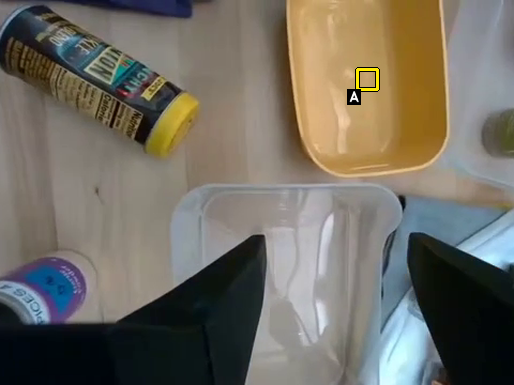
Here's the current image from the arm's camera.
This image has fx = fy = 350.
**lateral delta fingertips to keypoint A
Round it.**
The side offset from the fingertips to keypoint A works out to 4 centimeters to the right.

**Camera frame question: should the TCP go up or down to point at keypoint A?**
To aim directly at keypoint A, the end effector must shift, in its own camera frame, up.

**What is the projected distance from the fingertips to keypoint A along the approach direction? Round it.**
The fingertips would come level with keypoint A after a forward move of 21 centimeters.

